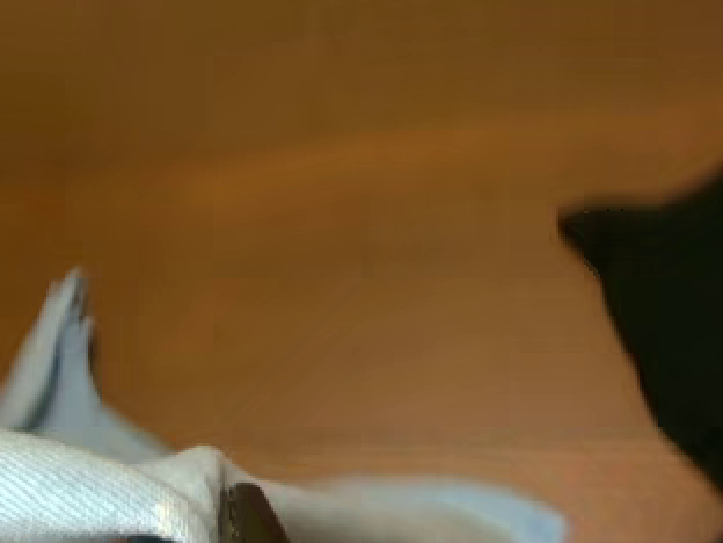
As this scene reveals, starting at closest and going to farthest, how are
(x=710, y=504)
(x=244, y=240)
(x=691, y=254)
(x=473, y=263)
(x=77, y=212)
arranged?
(x=710, y=504) < (x=691, y=254) < (x=473, y=263) < (x=244, y=240) < (x=77, y=212)

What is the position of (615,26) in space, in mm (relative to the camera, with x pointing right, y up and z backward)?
(229, 228, -749)

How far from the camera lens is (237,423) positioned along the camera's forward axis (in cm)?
66.5

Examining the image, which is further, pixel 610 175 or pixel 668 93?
pixel 668 93

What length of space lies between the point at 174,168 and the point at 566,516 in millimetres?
543

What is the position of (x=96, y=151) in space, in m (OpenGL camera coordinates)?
(-0.316, 0.143, -0.855)

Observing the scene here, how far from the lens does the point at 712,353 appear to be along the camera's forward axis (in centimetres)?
63.1

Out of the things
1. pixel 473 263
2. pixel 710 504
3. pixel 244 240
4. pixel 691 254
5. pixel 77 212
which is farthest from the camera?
pixel 77 212

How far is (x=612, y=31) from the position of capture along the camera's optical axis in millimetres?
754

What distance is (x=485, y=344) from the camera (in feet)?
2.24

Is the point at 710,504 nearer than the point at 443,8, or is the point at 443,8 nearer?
the point at 710,504

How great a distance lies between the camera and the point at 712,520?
1.913ft

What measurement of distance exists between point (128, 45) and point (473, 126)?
0.37 m

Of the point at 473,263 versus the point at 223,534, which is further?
the point at 473,263

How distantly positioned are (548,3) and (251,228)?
0.35 meters

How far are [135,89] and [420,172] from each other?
0.32 m

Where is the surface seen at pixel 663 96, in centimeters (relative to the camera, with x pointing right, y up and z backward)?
(29.5, 17.6, -81.9)

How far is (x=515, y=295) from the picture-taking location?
70.5cm

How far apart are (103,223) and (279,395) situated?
1.030ft

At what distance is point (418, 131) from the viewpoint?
84.1 centimetres

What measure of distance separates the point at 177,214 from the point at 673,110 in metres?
0.51

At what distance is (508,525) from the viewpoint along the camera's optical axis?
23.35 inches

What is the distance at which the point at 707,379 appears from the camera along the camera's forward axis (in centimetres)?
61.9
